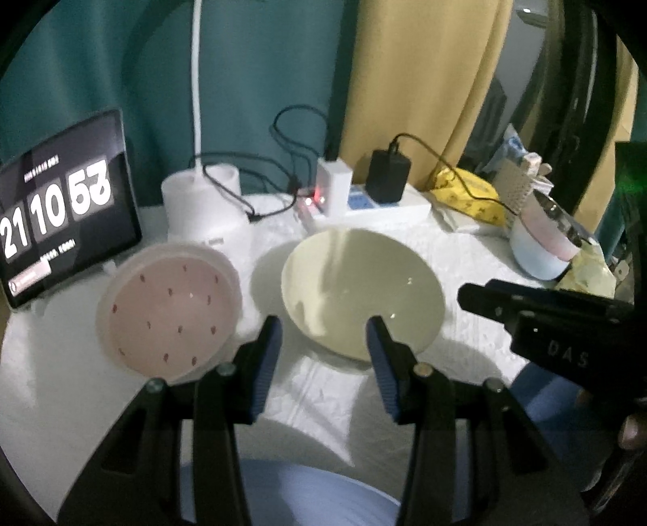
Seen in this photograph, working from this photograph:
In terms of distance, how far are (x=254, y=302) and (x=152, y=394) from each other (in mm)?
161

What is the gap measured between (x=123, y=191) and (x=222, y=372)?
25.1 cm

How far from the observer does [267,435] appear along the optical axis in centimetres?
14.0

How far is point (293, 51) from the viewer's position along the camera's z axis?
0.670 feet

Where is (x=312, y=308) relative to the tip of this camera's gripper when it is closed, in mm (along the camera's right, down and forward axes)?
(-8, 6, 80)

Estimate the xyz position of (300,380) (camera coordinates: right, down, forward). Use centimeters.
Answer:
(-1.6, 9.2, 17.4)

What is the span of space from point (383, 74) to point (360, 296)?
0.252 metres

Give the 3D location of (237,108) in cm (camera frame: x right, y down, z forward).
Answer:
(-9.3, -16.9, 22.7)

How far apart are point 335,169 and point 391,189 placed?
3.51 inches

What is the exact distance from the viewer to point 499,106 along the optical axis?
0.636 m

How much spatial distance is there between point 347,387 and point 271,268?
0.137 meters

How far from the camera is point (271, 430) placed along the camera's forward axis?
14.4cm

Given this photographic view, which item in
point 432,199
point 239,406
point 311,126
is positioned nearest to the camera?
point 239,406

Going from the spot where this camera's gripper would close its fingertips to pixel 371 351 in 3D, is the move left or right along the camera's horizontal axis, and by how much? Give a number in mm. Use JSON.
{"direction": "right", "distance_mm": 23}

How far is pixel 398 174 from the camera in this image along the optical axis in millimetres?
286

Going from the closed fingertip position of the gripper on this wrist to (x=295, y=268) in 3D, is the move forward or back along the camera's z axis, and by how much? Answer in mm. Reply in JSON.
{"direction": "forward", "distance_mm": 49}

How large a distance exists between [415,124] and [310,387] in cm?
33.3

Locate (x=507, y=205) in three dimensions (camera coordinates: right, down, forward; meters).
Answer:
(0.344, -0.103, 0.356)

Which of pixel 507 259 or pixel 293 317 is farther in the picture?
pixel 507 259

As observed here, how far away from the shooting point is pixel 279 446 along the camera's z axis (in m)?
0.136

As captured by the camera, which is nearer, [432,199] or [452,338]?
[452,338]

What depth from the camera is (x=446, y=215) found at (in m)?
0.342

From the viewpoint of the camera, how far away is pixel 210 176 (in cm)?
22.7

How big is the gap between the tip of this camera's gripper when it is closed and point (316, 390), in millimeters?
75

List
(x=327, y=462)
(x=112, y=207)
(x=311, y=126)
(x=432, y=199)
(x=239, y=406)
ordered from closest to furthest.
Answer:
(x=239, y=406) → (x=327, y=462) → (x=112, y=207) → (x=311, y=126) → (x=432, y=199)

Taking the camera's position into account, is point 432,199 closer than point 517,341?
No

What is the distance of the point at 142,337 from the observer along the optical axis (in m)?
0.161
